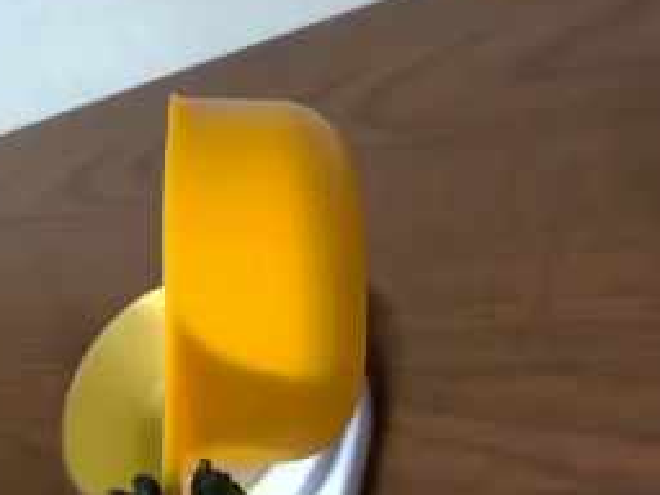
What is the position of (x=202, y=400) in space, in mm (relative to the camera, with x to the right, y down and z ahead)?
(-15, 18, 97)

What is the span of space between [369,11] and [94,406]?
351 mm

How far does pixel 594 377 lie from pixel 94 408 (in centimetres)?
23.8

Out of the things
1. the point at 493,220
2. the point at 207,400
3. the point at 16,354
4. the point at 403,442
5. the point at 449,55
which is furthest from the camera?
the point at 16,354

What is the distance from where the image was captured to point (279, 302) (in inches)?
3.98

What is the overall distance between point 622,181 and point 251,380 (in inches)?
14.52

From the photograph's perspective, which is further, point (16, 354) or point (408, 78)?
point (16, 354)

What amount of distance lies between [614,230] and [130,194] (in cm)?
37.3

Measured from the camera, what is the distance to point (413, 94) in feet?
1.798

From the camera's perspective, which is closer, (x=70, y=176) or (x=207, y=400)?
(x=207, y=400)

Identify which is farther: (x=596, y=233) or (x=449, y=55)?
(x=449, y=55)

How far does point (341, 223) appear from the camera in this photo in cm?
10.8

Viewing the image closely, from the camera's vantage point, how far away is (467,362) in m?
0.420

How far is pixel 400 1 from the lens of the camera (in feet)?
1.994

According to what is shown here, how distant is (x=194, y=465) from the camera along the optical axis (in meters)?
0.097

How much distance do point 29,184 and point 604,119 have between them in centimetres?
51.3

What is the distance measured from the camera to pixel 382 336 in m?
0.454

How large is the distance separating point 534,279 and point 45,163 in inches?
19.90

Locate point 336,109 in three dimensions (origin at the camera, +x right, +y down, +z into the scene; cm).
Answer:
(0.2, -9.3, 57.8)

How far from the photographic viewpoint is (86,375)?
42.8cm

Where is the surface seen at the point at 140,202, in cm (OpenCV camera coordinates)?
(-14.8, -3.5, 64.2)

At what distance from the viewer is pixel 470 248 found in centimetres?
45.8

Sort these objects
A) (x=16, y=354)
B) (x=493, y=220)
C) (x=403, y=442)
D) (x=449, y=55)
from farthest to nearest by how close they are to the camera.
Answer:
(x=16, y=354), (x=449, y=55), (x=493, y=220), (x=403, y=442)
